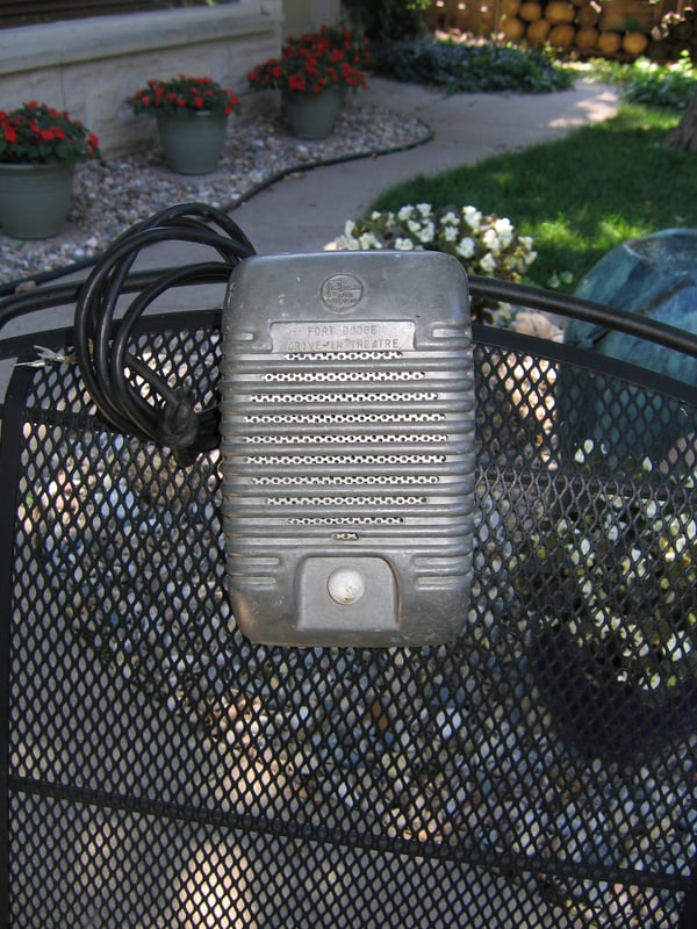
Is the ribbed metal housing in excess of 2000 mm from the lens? no
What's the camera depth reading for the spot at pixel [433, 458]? The range from the camera to the spot at pixel [433, 458] is 849 mm.
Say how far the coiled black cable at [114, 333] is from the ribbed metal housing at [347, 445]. The direct distance between the coiled black cable at [114, 333] and the ribbed metal housing at [347, 445] works out to 146 mm.
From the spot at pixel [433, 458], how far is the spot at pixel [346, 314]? Taking depth into account, the spot at pixel [433, 458] and the spot at pixel [346, 314] are 91 mm apart.
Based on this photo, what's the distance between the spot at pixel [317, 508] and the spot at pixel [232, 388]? The vector from the spot at pixel [317, 508] to the spot at pixel [232, 388] has a length of 79 mm.
